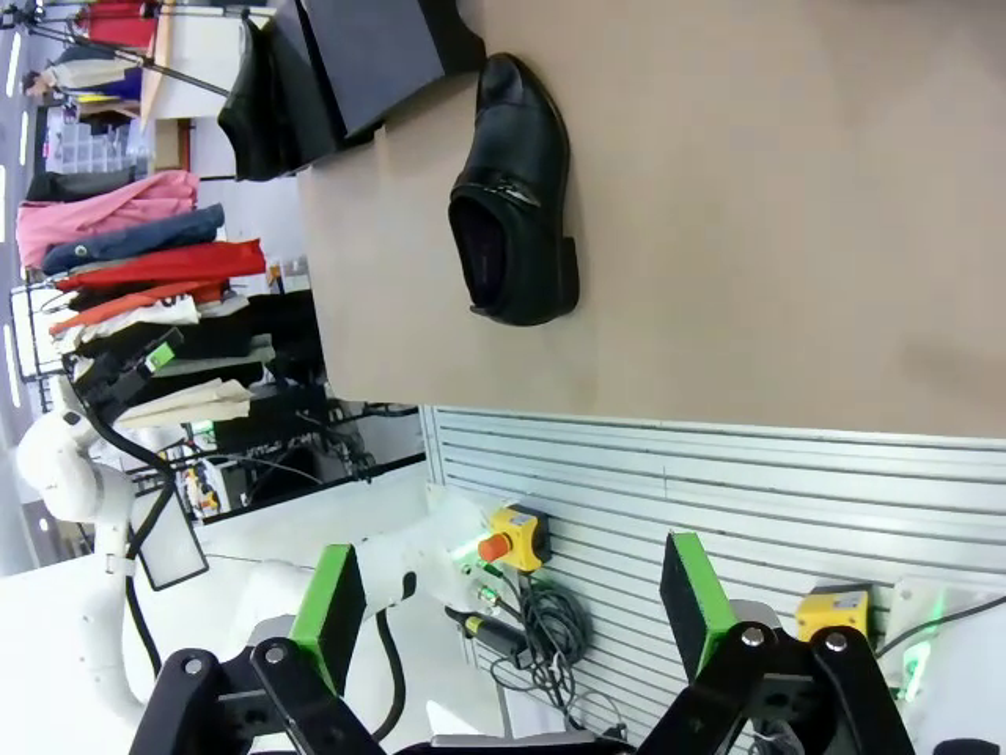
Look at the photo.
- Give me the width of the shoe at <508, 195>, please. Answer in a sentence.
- A gripper closing on the shoe at <508, 195> needs an opening of about 0.101 meters.
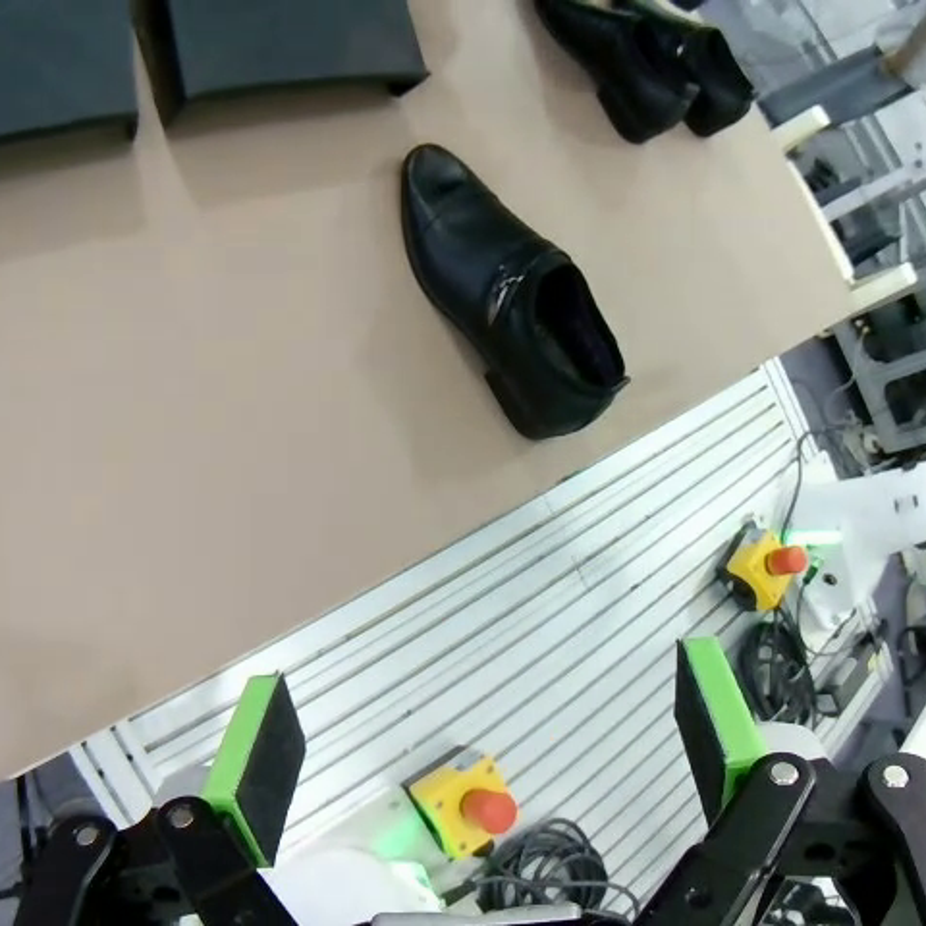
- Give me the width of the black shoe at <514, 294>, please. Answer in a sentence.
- A gripper closing on the black shoe at <514, 294> needs an opening of about 0.100 meters.
